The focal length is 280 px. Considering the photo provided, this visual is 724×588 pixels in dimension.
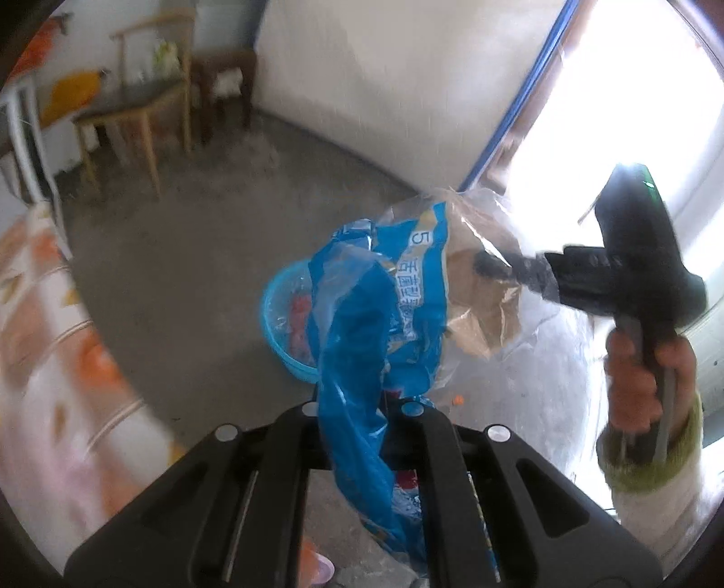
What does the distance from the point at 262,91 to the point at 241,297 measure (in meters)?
1.295

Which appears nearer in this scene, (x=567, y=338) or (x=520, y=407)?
(x=520, y=407)

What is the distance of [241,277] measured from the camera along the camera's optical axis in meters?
0.759

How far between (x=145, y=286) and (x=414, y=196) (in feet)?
3.773

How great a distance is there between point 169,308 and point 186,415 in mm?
303

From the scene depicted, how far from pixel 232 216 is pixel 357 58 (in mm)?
893

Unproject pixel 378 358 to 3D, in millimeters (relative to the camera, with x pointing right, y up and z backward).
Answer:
(4, -20, -74)

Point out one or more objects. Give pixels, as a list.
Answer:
- blue-and-clear plastic bag (362, 317)

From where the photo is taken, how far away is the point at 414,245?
11.6cm

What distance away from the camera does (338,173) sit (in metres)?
1.176

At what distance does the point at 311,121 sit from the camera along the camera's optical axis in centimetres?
125.5

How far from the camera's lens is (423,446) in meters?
0.063

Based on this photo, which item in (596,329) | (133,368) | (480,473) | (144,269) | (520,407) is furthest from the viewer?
(596,329)

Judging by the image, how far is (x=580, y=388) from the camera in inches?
34.64

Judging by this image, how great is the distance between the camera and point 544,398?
80.3 cm

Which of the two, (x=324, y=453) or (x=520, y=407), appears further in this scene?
(x=520, y=407)

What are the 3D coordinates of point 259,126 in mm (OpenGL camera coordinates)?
(-573, 887, -1275)

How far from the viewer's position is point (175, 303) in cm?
65.1
